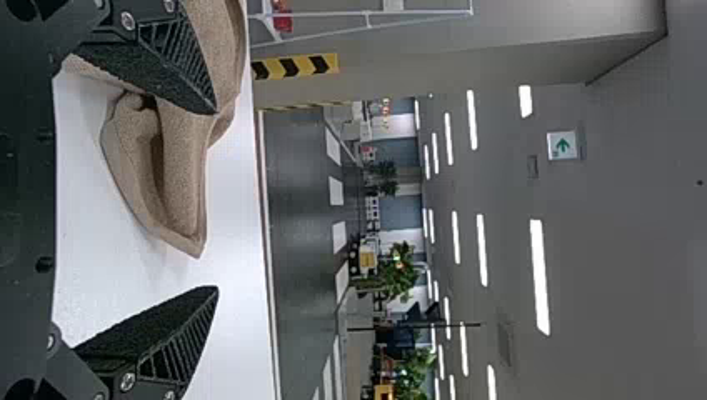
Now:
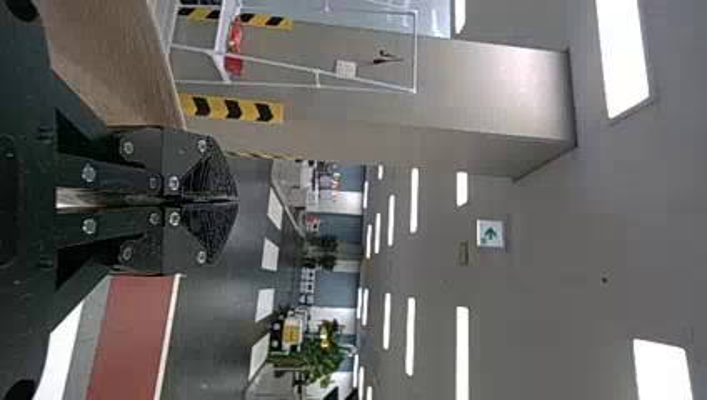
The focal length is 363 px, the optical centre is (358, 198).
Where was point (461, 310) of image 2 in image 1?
[534, 223]
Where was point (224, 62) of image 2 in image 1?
[273, 23]
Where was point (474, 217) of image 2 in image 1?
[544, 131]
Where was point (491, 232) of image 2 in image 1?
[563, 144]
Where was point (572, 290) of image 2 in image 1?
[660, 196]
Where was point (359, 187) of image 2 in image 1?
[409, 108]
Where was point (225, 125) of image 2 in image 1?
[285, 84]
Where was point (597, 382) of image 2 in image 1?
[689, 283]
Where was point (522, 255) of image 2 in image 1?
[600, 164]
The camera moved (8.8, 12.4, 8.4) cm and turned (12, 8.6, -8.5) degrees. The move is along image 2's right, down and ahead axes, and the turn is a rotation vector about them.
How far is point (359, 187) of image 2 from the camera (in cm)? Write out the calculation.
Match in image 1: (409, 108)
Lens distortion: small
With the camera's turn undone = (409, 108) rotated by (-12, -8.6, 8.5) degrees = (360, 190)
Parallax in y = 190 - 187 = 3 px, too small to triangulate
Depth ≈ 1400.4 cm
